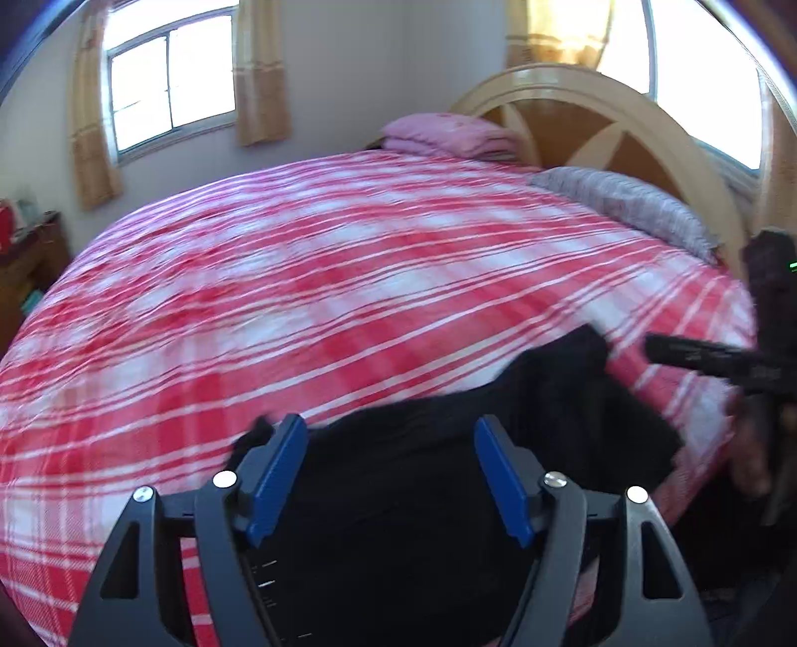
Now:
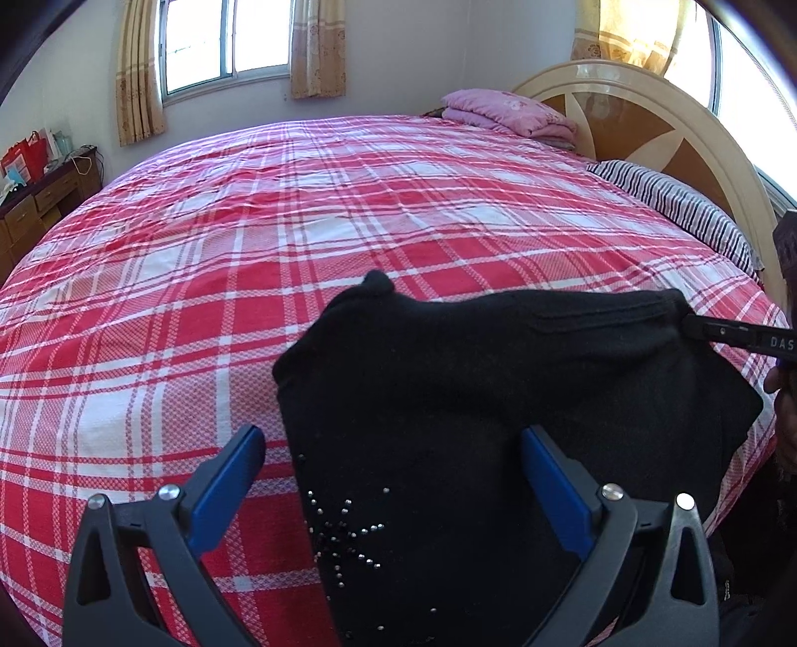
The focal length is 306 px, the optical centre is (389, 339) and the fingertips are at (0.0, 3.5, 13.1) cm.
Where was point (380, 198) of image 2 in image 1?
[308, 282]
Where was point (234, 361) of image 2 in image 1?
[200, 467]
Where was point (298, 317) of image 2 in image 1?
[238, 427]
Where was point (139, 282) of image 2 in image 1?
[119, 394]
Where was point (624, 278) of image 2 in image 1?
[541, 323]
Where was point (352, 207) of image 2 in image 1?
[283, 297]
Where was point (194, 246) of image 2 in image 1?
[156, 356]
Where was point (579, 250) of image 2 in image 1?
[495, 303]
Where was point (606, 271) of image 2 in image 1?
[521, 321]
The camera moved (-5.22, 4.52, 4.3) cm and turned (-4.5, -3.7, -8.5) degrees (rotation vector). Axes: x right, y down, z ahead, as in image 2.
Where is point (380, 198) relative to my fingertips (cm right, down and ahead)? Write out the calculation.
Match in image 1: (308, 282)
Lens distortion: too large to triangulate
Estimated depth ≈ 30.6 cm
Right of the camera ≈ -0.9 cm
Down from the camera ≈ -15.3 cm
From the fingertips = (right, down, depth) - fingertips = (-0.9, -15.3, 30.6) - (0.0, 3.5, 13.1) = (-0.9, -18.8, 17.5) cm
Between the fingers? no
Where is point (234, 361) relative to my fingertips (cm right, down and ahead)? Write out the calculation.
Match in image 1: (200, 467)
Lens distortion: too large to triangulate
Estimated depth ≈ 14.4 cm
Right of the camera ≈ -8.0 cm
Down from the camera ≈ 1.1 cm
From the fingertips = (right, down, depth) - fingertips = (-8.0, 1.1, 14.4) - (0.0, 3.5, 13.1) = (-8.0, -2.4, 1.3) cm
Between the fingers? no
